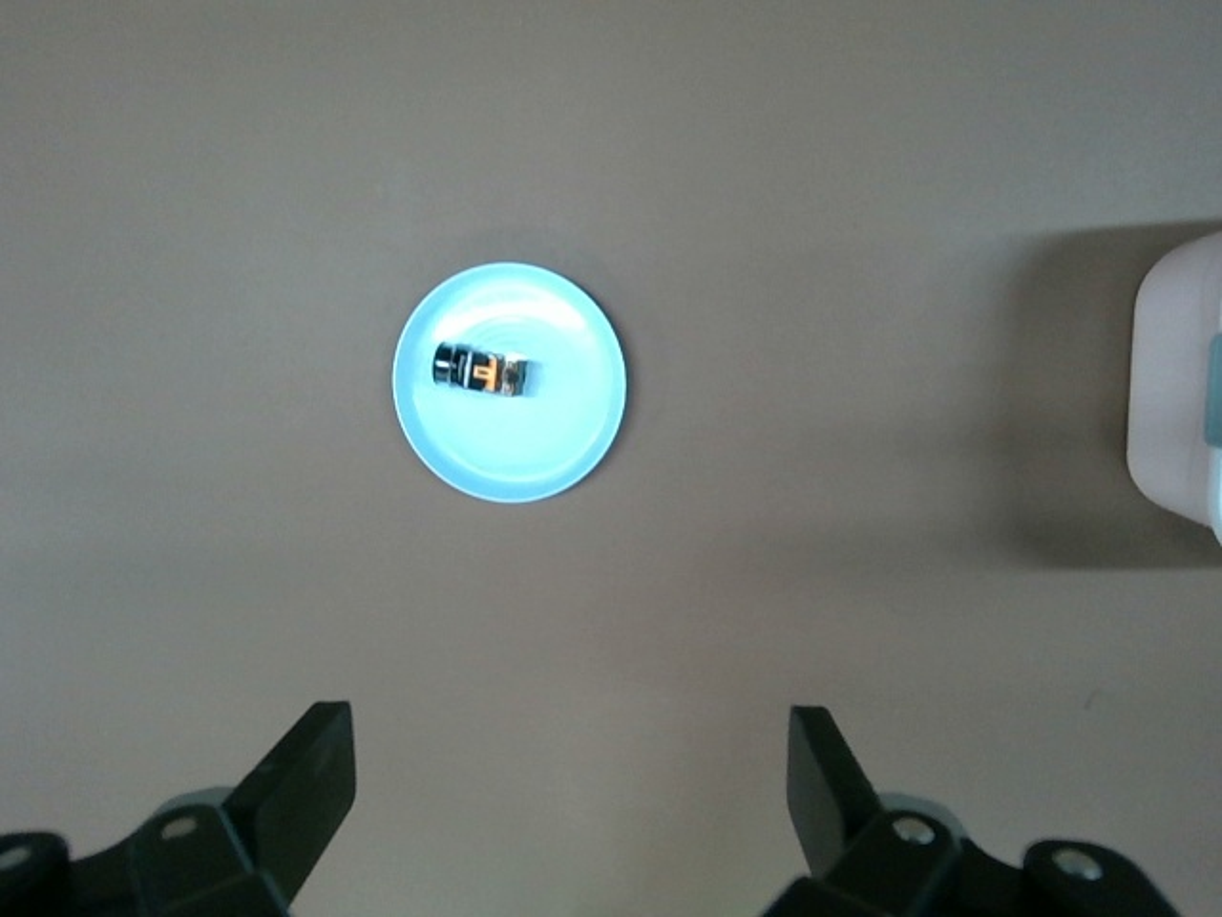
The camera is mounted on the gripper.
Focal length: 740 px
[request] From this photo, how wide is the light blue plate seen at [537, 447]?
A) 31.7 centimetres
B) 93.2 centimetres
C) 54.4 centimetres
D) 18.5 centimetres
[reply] D) 18.5 centimetres
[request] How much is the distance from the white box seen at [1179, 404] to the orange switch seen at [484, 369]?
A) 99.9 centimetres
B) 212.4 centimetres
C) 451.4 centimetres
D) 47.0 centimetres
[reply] D) 47.0 centimetres
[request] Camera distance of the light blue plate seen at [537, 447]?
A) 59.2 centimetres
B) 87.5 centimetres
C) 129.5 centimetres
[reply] A) 59.2 centimetres
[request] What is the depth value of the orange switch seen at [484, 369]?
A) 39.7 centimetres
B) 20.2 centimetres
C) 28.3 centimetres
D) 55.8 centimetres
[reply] D) 55.8 centimetres
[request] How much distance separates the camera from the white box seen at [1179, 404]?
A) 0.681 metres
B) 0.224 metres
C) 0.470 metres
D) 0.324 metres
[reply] C) 0.470 metres
